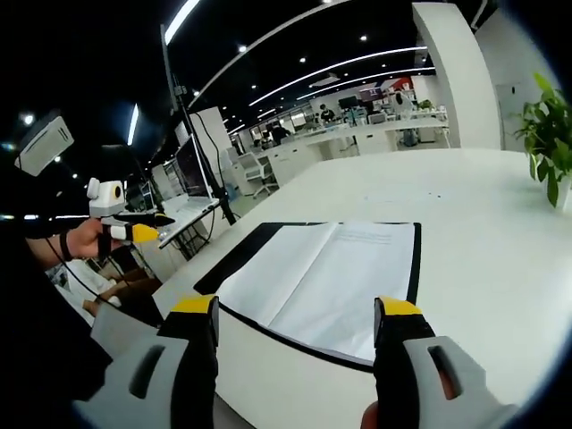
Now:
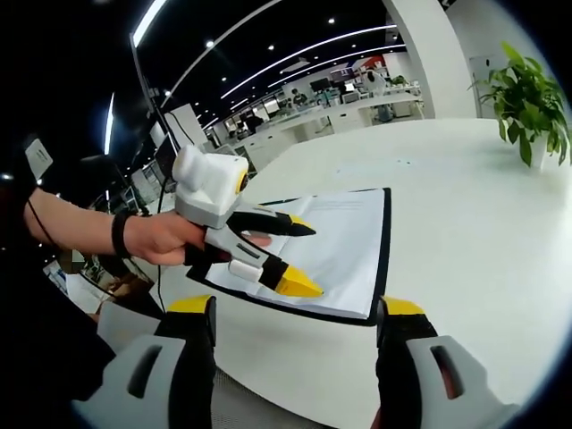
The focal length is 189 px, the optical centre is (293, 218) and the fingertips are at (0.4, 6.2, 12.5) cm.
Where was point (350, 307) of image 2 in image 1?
[371, 355]
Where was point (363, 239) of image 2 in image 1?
[391, 277]
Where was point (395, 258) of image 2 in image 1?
[423, 297]
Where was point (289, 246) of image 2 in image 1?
[310, 275]
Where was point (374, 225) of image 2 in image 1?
[403, 263]
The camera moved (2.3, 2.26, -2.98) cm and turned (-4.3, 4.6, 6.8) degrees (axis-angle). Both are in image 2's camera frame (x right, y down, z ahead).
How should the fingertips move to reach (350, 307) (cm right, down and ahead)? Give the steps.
Same point in image 1: (371, 355)
Lens distortion: too large to triangulate
Depth ≈ 21.3 cm
Right of the camera ≈ 7.3 cm
Down from the camera ≈ 11.2 cm
Offset = (right, down, depth) - fingertips = (7.3, 11.2, 21.3) - (0.4, 6.2, 12.5) = (6.9, 5.0, 8.8) cm
Between the fingers? no
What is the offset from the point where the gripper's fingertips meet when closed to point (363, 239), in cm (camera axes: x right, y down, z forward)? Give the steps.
Same point in image 1: (391, 277)
Lens distortion: too large to triangulate
Depth ≈ 30.7 cm
Right of the camera ≈ 12.0 cm
Down from the camera ≈ 3.5 cm
Offset = (right, down, depth) - fingertips = (12.0, 3.5, 30.7) - (0.4, 6.2, 12.5) = (11.6, -2.7, 18.2) cm
Between the fingers? no
